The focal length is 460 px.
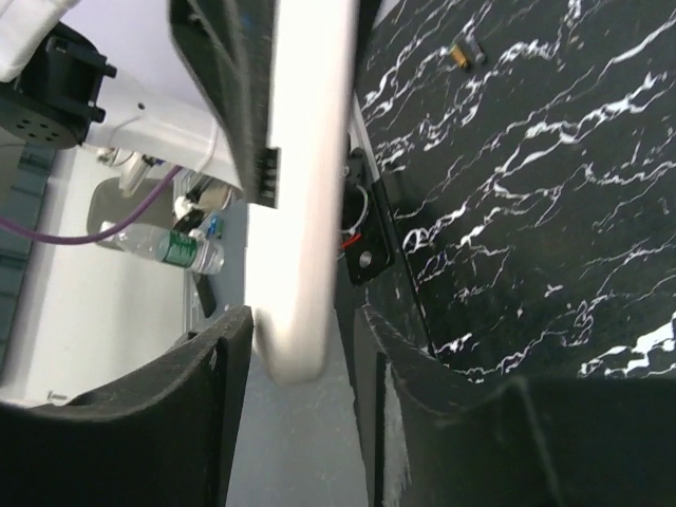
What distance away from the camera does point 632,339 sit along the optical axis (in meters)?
0.342

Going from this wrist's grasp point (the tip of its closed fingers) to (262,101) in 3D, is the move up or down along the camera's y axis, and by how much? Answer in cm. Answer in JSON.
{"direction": "up", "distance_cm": 6.2}

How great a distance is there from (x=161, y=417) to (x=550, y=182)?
0.431 meters

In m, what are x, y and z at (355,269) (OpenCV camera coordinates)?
(0.022, 0.021, 0.593)

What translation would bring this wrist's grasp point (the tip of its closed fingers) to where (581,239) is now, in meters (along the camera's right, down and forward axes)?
(0.216, -0.031, 0.240)

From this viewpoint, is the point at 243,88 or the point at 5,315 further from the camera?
the point at 5,315

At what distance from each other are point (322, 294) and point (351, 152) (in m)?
0.560

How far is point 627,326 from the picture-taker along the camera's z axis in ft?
1.135

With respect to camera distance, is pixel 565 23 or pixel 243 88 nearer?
pixel 243 88

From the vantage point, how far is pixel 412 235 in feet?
1.761

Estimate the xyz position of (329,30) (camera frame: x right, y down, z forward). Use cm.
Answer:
(-0.2, -5.6, 11.6)

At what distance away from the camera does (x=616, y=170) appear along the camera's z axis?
383 millimetres

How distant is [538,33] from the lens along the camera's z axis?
0.479 meters

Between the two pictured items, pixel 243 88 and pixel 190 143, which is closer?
pixel 243 88

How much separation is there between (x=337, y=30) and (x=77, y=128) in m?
0.362

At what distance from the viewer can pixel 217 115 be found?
156 mm

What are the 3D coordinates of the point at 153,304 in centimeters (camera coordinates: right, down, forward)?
(-98.7, 27.4, 241.1)

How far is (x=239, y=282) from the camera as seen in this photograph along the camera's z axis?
0.828 metres

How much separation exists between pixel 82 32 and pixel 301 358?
72.0cm

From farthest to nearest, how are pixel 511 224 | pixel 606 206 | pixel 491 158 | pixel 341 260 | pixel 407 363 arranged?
1. pixel 341 260
2. pixel 491 158
3. pixel 511 224
4. pixel 606 206
5. pixel 407 363

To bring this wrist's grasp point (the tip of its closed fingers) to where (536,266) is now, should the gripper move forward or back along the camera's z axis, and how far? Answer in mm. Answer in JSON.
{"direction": "forward", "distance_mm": 264}

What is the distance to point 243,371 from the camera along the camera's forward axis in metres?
0.130

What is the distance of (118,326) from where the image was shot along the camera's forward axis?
2.250 metres

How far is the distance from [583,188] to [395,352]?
0.369 meters

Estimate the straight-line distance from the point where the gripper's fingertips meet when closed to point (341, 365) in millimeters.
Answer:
433

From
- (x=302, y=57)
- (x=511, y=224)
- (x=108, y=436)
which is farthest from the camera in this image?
(x=511, y=224)

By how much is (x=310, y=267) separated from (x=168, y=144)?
0.376 metres
